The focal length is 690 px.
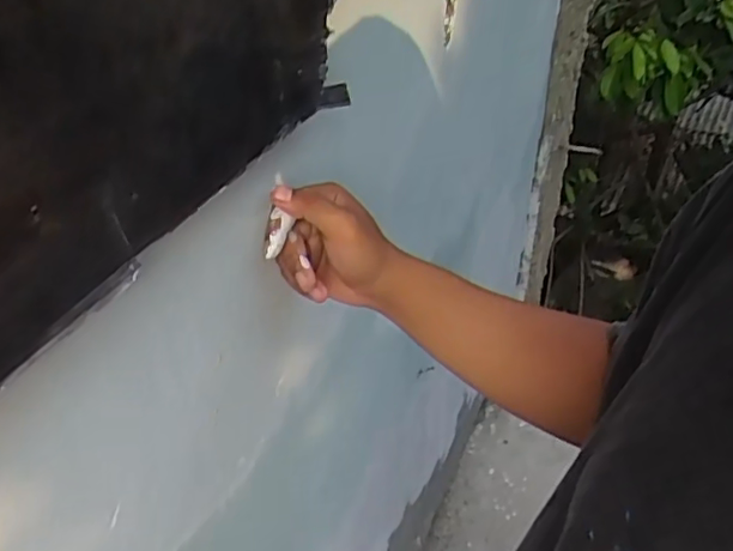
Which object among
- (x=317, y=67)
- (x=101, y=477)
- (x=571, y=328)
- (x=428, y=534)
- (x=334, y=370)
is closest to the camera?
(x=101, y=477)

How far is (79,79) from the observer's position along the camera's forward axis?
0.28 m

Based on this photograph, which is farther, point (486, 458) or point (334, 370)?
point (486, 458)

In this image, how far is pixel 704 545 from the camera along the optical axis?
24.8 centimetres

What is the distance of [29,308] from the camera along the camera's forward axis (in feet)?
0.92

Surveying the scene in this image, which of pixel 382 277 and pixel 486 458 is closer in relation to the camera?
pixel 382 277

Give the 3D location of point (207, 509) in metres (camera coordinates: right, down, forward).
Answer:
(-0.128, 0.188, 0.552)

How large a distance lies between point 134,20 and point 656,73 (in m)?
2.14

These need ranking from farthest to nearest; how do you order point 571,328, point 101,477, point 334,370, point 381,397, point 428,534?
point 428,534
point 381,397
point 334,370
point 571,328
point 101,477

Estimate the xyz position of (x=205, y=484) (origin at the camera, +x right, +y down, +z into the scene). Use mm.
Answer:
(-127, 164, 540)

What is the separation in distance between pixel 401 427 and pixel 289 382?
1.695 feet

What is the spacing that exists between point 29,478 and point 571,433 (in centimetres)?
38.0

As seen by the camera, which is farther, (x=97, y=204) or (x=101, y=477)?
(x=101, y=477)

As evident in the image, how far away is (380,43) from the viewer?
2.429ft

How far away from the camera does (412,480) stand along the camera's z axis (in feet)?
4.25

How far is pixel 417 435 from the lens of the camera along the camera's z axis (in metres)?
1.24

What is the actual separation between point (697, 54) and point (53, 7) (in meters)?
2.27

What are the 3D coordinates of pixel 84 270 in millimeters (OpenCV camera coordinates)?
(-126, -2, 306)

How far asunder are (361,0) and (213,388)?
0.33 metres

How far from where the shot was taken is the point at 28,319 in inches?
11.08

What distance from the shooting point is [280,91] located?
442 mm

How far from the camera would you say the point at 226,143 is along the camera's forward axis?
398mm

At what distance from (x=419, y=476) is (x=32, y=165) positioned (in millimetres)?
1176
